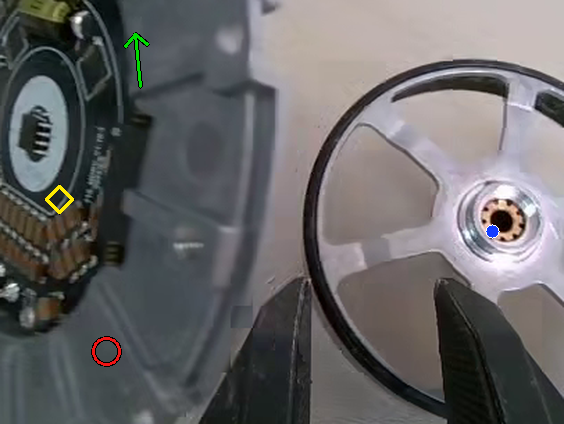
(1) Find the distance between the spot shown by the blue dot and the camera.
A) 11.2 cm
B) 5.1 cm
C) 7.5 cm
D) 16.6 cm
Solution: A) 11.2 cm
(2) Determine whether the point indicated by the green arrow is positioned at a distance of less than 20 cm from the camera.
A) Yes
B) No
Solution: A) Yes
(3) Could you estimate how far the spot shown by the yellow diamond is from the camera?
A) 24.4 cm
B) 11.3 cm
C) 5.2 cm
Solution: B) 11.3 cm
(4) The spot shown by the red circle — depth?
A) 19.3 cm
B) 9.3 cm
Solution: B) 9.3 cm
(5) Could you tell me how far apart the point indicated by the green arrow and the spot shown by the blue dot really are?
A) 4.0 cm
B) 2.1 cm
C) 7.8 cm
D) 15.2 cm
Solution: C) 7.8 cm
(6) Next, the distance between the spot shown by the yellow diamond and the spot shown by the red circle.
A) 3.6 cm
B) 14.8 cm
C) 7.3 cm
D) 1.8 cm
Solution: A) 3.6 cm
